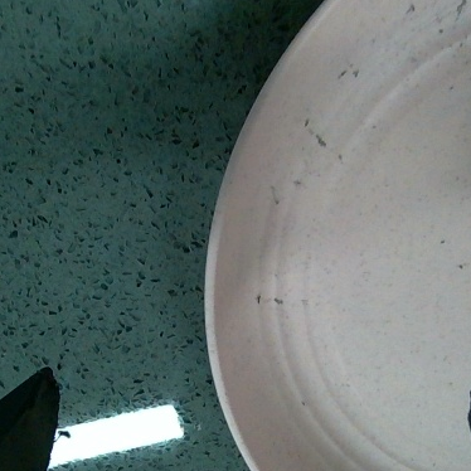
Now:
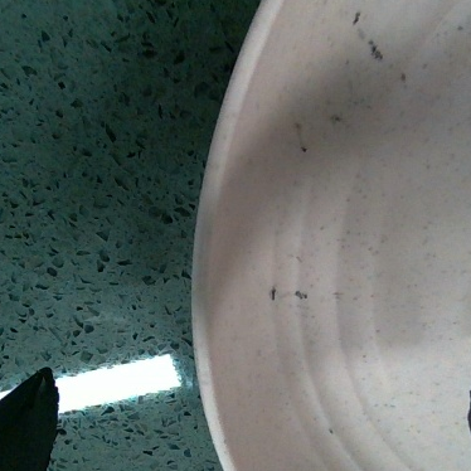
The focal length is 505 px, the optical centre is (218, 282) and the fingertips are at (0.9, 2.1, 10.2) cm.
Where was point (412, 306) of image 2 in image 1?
[356, 309]
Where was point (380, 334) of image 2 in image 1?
[336, 330]
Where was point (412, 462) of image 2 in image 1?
[365, 430]
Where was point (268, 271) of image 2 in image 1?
[255, 283]
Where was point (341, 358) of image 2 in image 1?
[309, 348]
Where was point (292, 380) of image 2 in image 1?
[274, 363]
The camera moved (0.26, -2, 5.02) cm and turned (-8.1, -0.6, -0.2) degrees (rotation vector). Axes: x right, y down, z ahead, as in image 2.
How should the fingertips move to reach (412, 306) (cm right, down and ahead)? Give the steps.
In image 1: (356, 309)
Lens distortion: small
Corrected for the turn = (356, 309) rotated by (8.1, 0.6, 0.2) degrees = (362, 238)
Parallax in y = 238 - 306 = -68 px
Pixels from centre = 238 - 282 = -44 px
Depth = (focal length * move down - pixels from centre * move ahead) / parallax = (505 * (-2) - (-44) * 5.02) / (-68) = (-1010 - (-220.88)) / (-68) = -789.12 / (-68) = 11.6 cm
Right of the camera = (x - centre x) * depth / focal length = (412 - 218) * 11.6 / 505 = 4.5 cm
Down from the camera = (y - centre y) * depth / focal length = (306 - 282) * 11.6 / 505 = 0.6 cm
From the fingertips = (right, down, depth) - fingertips = (4.5, 0.6, 11.6) - (0.9, 2.1, 10.2) = (3.6, -1.5, 1.4) cm
Is that point where the fingertips would close? no
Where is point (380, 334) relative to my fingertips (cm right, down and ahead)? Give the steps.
In image 1: (336, 330)
Lens distortion: small
Corrected for the turn = (336, 330) rotated by (8.1, 0.6, 0.2) degrees = (341, 259)
Parallax in y = 259 - 334 = -75 px
Pixels from centre = 259 - 282 = -23 px
Depth = (focal length * move down - pixels from centre * move ahead) / parallax = (505 * (-2) - (-23) * 5.02) / (-75) = (-1010 - (-115.46)) / (-75) = -894.54 / (-75) = 11.9 cm
Right of the camera = (x - centre x) * depth / focal length = (380 - 218) * 11.9 / 505 = 3.8 cm
Down from the camera = (y - centre y) * depth / focal length = (334 - 282) * 11.9 / 505 = 1.2 cm
From the fingertips = (right, down, depth) - fingertips = (3.8, 1.2, 11.9) - (0.9, 2.1, 10.2) = (2.9, -0.9, 1.7) cm
Is that point where the fingertips would close? no
